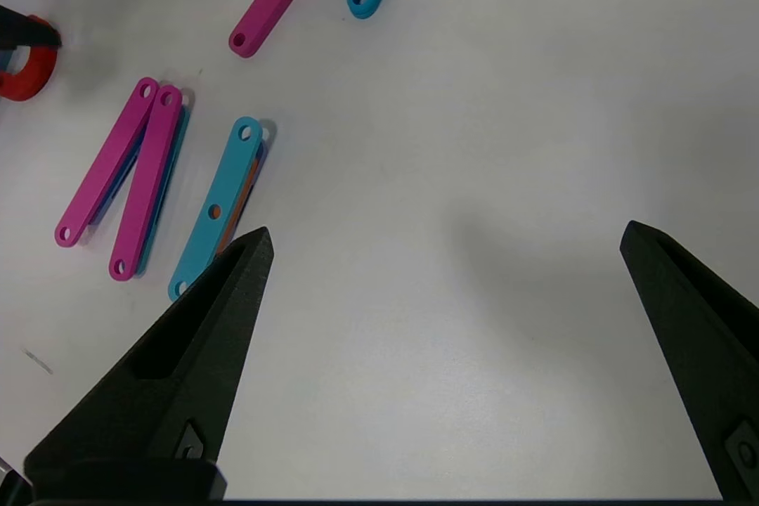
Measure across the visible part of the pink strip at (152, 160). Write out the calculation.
Actual size ≈ 12.9 cm
Edges: (119, 280), (173, 86)
Size in pixels = √((173 − 119)² + (280 − 86)²) = 201 px
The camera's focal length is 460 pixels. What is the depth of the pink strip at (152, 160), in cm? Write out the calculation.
Distance = focal length × actual size ÷ size in pixels = 460 × 12.9 ÷ 201 = 29.5 cm
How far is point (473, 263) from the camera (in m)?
0.230
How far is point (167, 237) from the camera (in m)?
0.294
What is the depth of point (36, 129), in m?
0.346
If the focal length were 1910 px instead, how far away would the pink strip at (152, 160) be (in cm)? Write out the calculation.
Distance = focal length × actual size ÷ size in pixels = 1910 × 12.9 ÷ 201 = 122.6 cm
